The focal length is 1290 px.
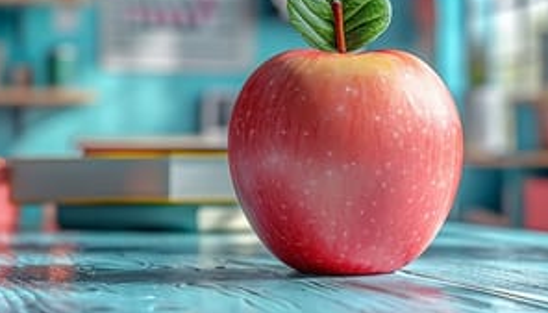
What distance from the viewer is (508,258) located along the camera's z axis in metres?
0.94

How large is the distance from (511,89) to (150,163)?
178 inches

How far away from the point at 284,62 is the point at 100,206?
568mm

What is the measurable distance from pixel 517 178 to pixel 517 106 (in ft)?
1.00

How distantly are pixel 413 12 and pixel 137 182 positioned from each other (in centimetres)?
508

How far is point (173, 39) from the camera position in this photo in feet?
19.3

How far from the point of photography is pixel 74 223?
134 centimetres

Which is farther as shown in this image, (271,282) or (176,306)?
(271,282)

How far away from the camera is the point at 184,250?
40.0 inches

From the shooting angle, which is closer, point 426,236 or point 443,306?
point 443,306

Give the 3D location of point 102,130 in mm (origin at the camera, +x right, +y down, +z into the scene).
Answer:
(-757, -115, 5779)

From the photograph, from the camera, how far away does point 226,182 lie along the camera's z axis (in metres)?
1.25

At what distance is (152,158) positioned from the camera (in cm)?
123

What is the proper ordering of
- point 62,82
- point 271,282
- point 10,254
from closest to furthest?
point 271,282 → point 10,254 → point 62,82

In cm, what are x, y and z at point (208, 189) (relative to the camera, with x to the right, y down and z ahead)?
(-6, 3, 125)

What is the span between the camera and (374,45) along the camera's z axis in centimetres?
603

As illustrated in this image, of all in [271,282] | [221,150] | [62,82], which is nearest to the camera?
[271,282]

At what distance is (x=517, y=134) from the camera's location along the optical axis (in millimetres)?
4941

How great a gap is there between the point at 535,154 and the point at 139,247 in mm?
3570

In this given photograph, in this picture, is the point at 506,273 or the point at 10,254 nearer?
the point at 506,273

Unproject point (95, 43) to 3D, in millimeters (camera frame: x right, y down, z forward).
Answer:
(-787, -500, 5763)

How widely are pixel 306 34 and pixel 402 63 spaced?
0.07 metres

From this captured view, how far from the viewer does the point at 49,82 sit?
560 cm
